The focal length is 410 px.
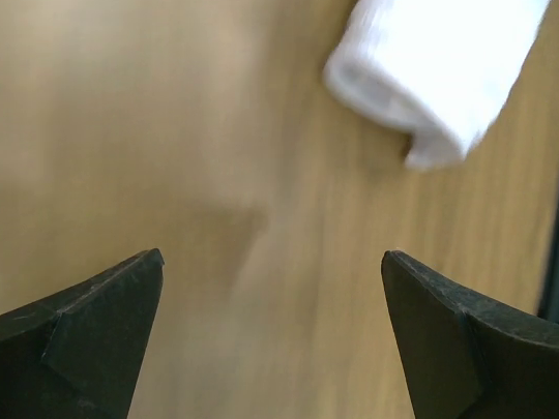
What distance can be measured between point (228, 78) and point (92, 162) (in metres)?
0.071

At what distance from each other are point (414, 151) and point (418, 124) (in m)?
0.027

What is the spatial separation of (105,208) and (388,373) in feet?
0.628

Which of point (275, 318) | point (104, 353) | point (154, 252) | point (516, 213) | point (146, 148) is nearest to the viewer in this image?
point (104, 353)

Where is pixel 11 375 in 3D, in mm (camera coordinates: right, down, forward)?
(-47, 29, 71)

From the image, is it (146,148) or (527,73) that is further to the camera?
(527,73)

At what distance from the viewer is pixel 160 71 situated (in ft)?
0.583

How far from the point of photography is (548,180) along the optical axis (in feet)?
0.944

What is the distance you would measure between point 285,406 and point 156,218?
126 mm

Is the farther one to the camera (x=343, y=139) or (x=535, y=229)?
(x=535, y=229)

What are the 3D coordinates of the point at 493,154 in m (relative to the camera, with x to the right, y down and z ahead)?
(0.141, -0.036, 0.262)

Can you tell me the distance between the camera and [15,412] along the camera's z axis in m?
0.072

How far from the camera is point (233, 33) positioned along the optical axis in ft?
0.617

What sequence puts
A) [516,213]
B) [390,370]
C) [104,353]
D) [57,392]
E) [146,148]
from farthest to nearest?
[516,213] → [390,370] → [146,148] → [104,353] → [57,392]

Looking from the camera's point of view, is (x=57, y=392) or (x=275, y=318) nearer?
(x=57, y=392)

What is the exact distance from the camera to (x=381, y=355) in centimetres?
24.5

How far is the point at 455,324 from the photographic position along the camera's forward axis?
0.087m

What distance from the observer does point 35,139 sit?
162 mm

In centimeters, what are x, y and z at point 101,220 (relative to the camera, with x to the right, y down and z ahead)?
(-7.6, 0.5, 17.5)

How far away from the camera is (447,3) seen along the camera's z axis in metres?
0.177

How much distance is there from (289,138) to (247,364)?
0.119 m

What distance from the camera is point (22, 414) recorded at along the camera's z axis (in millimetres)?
73

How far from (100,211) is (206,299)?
0.064 metres
